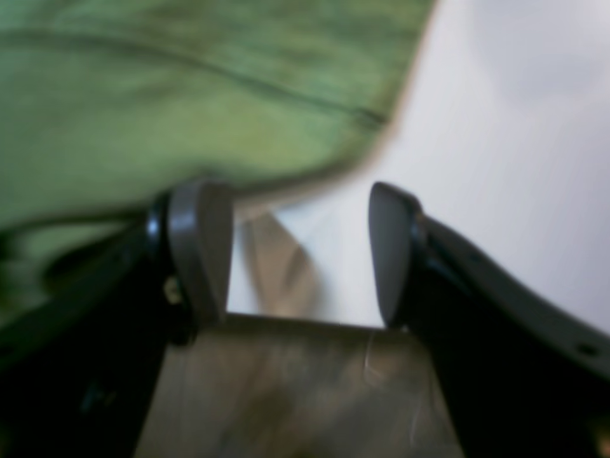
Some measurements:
estimated depth of point (475,147): 0.135 m.
depth at point (148,20): 0.107 m.
point (445,121) distance to camera: 0.132 m.
range to point (542,259): 0.150 m.
